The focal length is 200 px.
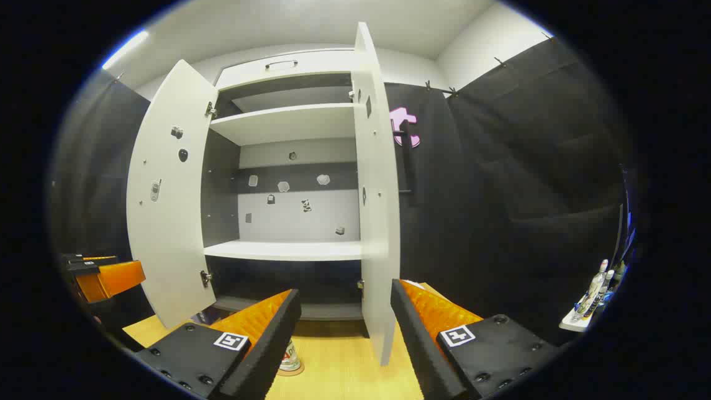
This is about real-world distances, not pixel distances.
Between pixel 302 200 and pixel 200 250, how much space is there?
469 mm

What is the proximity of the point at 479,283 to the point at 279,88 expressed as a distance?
152.5 centimetres

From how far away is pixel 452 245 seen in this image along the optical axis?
1.028 metres

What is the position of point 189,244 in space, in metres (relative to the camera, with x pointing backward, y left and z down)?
(-0.371, 0.435, 0.132)

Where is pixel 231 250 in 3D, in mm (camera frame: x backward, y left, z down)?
(-485, 366, 169)

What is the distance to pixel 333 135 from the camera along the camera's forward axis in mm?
792

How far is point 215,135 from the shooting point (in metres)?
0.522

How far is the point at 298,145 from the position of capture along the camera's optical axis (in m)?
0.809

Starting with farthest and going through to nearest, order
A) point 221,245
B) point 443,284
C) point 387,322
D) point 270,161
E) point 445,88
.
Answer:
point 445,88, point 443,284, point 270,161, point 221,245, point 387,322

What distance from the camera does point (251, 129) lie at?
60.2cm

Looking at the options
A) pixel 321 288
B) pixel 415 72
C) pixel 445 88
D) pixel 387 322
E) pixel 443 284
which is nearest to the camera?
pixel 387 322

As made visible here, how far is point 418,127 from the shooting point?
1.078 m

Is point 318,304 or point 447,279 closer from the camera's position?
point 318,304

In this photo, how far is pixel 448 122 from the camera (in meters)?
1.107

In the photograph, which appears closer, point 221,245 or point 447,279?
point 221,245

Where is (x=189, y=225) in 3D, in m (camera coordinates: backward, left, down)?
(-0.385, 0.438, 0.077)

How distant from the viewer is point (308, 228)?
799 mm

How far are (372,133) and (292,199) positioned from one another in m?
0.578

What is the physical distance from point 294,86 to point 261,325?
74.9 cm

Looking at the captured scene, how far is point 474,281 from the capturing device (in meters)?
0.993

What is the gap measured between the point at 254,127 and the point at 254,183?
11.54 inches

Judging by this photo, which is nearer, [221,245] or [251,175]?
[221,245]

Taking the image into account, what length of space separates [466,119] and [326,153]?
0.952 meters
